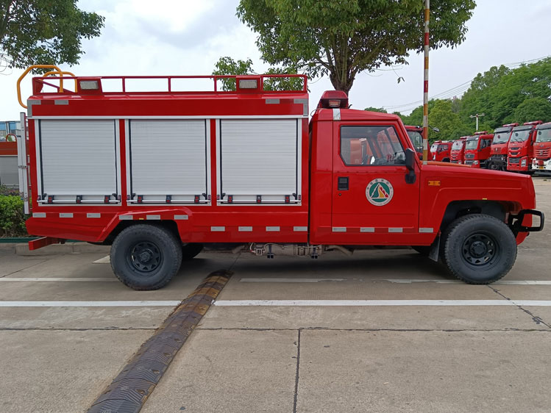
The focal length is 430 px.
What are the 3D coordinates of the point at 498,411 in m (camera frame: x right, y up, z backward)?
(1.50, -1.38, -2.89)

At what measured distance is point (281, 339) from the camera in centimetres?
412

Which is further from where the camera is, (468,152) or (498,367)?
(468,152)

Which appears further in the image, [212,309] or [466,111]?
[466,111]

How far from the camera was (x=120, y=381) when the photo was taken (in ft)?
10.9

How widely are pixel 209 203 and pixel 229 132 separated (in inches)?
38.3

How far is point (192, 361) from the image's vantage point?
12.1 feet

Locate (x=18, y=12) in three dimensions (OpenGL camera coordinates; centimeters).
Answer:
(-606, 457, -1017)

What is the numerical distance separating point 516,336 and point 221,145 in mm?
3932

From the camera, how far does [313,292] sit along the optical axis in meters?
5.63

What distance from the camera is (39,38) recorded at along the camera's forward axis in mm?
10812

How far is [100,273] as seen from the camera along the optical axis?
6789 millimetres

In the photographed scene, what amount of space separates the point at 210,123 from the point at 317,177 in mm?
1569

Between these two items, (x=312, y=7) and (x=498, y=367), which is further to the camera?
(x=312, y=7)

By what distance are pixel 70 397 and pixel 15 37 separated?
1078 cm

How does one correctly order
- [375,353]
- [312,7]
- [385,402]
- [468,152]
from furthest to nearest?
[468,152]
[312,7]
[375,353]
[385,402]

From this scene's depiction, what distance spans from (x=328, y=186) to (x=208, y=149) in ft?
5.40

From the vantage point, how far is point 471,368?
3477 millimetres

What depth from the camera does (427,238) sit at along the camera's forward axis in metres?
5.75

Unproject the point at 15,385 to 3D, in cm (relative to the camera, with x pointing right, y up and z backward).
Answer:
(-201, -138, -332)

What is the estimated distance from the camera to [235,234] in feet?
19.0

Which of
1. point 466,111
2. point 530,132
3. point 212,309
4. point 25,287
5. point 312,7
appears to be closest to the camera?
point 212,309

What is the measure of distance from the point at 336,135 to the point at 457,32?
4888 mm
